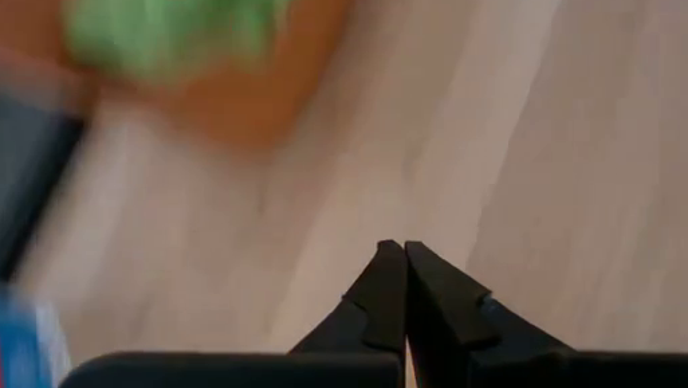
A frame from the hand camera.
<question>For pixel column 447, row 18 and pixel column 651, row 134, how much farther from the camera is the first? Round it.</question>
<answer>From the viewpoint, pixel column 447, row 18 is farther than pixel column 651, row 134 by approximately 2 inches.</answer>
<question>is pixel column 600, row 91 more distant from the lens than pixel column 18, row 312</question>
<answer>nope</answer>
<question>i need the depth for pixel column 345, row 155
Round it.</question>
<answer>The distance between the lens and pixel column 345, row 155 is 10 inches.</answer>
<question>Work out how far pixel column 499, row 208 is from the camera's viewpoint. Round it.</question>
<answer>The scene depth at pixel column 499, row 208 is 9 inches.</answer>
<question>What is the depth value of pixel column 279, row 320? Round it.</question>
<answer>The range from the camera to pixel column 279, row 320 is 10 inches.</answer>
